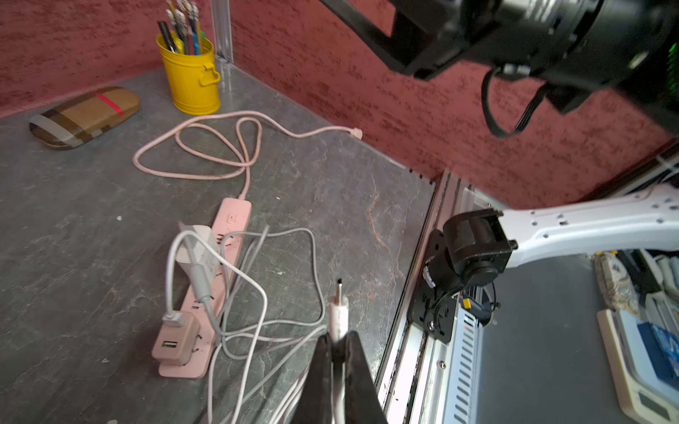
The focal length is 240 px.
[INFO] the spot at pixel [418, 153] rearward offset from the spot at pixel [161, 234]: 11.6 inches.
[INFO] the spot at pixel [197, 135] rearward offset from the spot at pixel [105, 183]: 4.2 inches.
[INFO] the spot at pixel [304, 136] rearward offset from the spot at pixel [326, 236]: 5.6 inches.
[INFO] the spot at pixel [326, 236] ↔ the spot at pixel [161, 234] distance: 10.0 inches.
